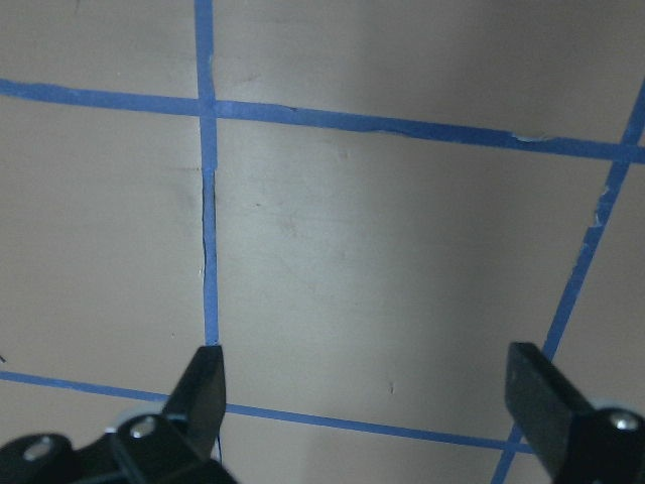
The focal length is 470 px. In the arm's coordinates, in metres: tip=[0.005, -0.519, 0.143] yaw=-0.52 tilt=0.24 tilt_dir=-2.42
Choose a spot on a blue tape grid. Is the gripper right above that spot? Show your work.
Blue tape grid: at (623, 153)
Going straight down, the gripper lands at: (371, 204)
Gap right in the image ≈ 0.141 m
Gap up in the image ≈ 0.032 m
Image right, in the arm's axes = (cos(yaw), sin(yaw)) = (cos(-0.52), sin(-0.52)) = (0.868, -0.497)
Image up, in the arm's axes = (-sin(yaw), cos(yaw)) = (0.497, 0.868)
Move = gap right · image right + gap up · image up = 0.141 · (0.868, -0.497) + 0.032 · (0.497, 0.868) = (0.138, -0.042) m
New position = tip + move = (0.005, -0.519) + (0.138, -0.042) = (0.143, -0.561) m
Length of the move = √(0.138² + (-0.042)²) = 0.144 m
Lined up (within 0.02 m)? 0.144 ≥ 0.02, so no
